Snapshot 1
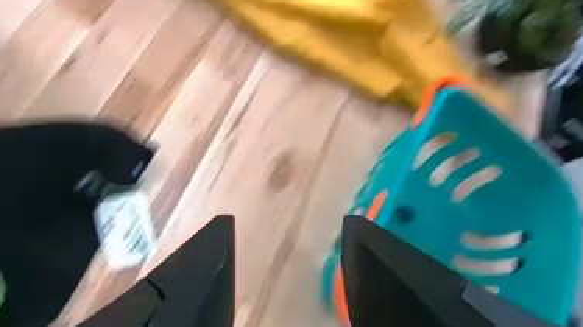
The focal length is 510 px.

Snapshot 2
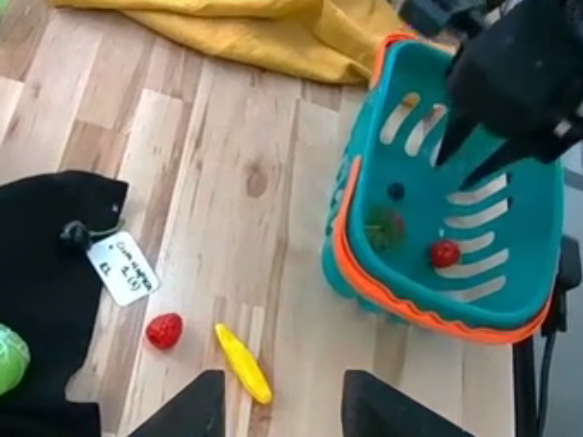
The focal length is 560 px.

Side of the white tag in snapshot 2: left.
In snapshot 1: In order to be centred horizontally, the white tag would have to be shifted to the right.
